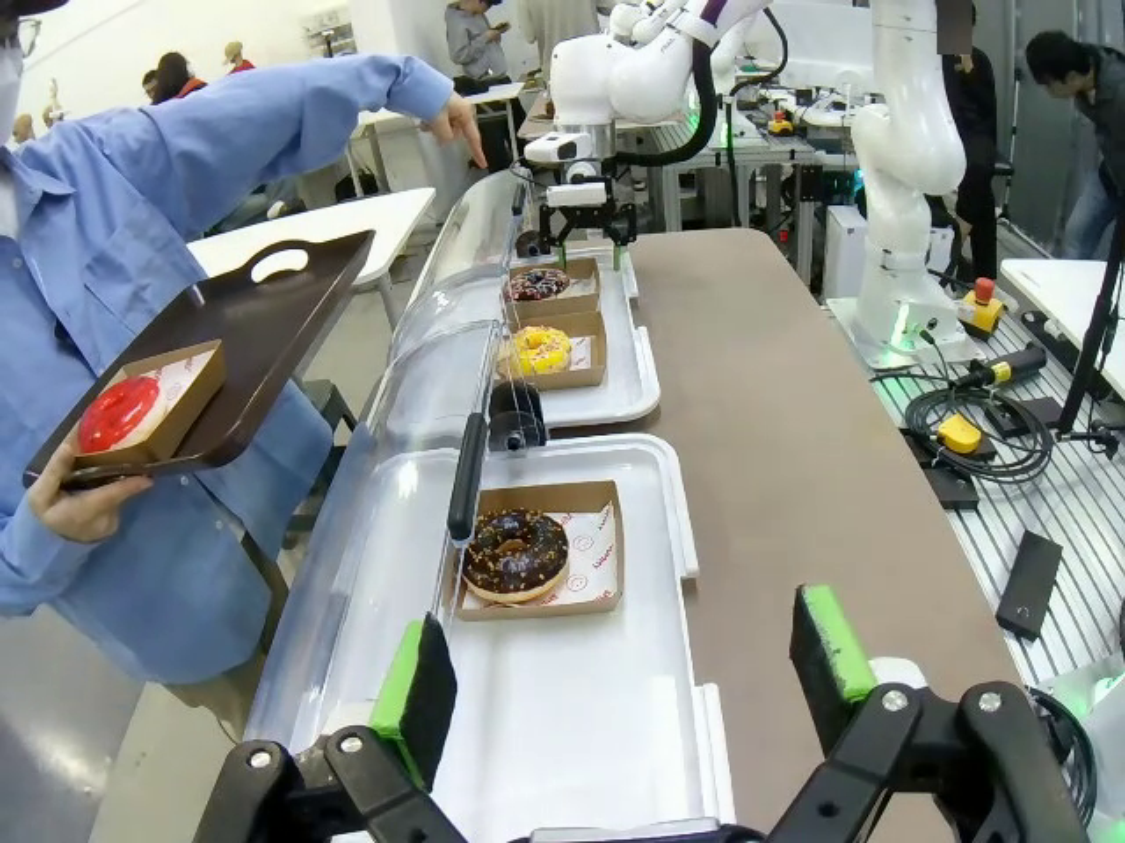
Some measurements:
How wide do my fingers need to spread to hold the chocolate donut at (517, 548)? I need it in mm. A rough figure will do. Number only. 82
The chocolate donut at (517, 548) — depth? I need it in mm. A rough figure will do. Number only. 519
